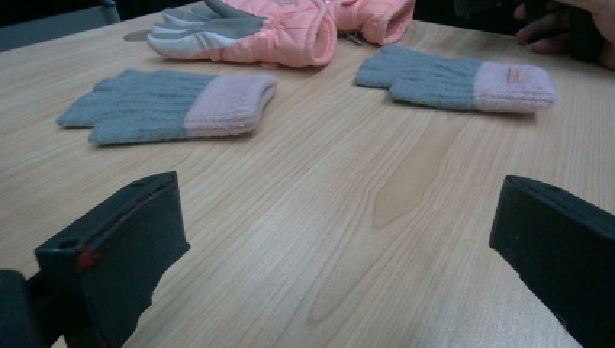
From the camera, how far is the point at (283, 306)? Answer in a sentence.
Answer:
I'd estimate 13.0 centimetres.
Is the point at (103, 89) nearer the camera than the point at (228, 115), or is it the reverse? Answer in a sentence.
Answer:
The point at (228, 115) is nearer the lens.
Let me know whether the point at (316, 179) is farther from the camera than 14 centimetres.
Answer:
Yes
Which one is closer up, the point at (119, 55) or the point at (341, 176)? Answer in a sentence.
Answer:
The closer one is the point at (341, 176).
Estimate the camera's range to the point at (451, 237). Tell me briefly.
Answer:
Somewhere near 15.6 centimetres.
